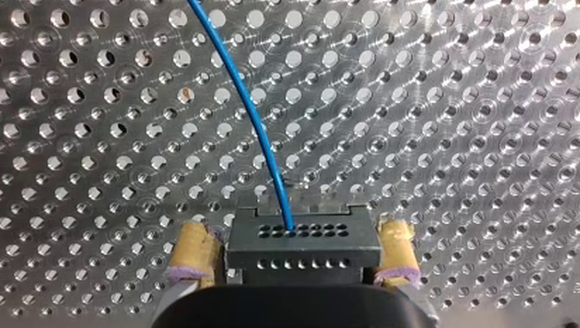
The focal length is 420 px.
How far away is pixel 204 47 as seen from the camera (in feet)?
0.740

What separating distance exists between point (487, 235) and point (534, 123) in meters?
0.077

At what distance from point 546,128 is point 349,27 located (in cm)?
13.2

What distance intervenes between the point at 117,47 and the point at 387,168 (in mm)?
165

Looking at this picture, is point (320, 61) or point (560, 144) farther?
point (560, 144)

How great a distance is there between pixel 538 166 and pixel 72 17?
0.275 meters

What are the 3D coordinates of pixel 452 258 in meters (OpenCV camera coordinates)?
(0.109, 0.063, 0.283)

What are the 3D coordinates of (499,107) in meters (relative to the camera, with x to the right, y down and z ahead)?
(0.119, -0.032, 0.244)

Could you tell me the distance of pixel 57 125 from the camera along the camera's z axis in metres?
0.239

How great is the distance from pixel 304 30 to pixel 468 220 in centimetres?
15.8

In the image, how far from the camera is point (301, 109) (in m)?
0.240

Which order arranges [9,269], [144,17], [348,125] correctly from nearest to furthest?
[144,17] → [348,125] → [9,269]

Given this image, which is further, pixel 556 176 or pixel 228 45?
pixel 556 176

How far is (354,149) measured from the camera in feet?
0.821

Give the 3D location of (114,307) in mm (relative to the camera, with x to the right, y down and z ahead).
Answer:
(-120, 98, 288)

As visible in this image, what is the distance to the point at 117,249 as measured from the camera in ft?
0.887

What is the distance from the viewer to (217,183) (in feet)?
0.838

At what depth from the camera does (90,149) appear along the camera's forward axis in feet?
0.803

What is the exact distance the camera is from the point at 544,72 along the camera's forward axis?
237mm

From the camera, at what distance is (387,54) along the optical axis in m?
0.230

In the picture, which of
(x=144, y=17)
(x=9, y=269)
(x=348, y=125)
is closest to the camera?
(x=144, y=17)

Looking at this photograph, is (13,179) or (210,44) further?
(13,179)

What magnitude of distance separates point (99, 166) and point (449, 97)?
205mm
